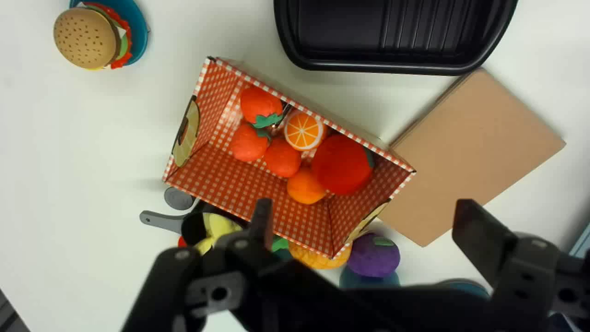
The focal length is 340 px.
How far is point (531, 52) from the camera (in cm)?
40.9
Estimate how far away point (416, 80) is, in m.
0.437
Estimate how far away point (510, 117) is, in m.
0.441
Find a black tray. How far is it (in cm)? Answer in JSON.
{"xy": [341, 27], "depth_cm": 41.0}
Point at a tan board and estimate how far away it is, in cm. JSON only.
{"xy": [470, 157], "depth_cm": 47.4}
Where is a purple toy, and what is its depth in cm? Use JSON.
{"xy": [373, 255], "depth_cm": 53.3}
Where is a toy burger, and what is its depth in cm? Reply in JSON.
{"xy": [87, 38], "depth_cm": 38.0}
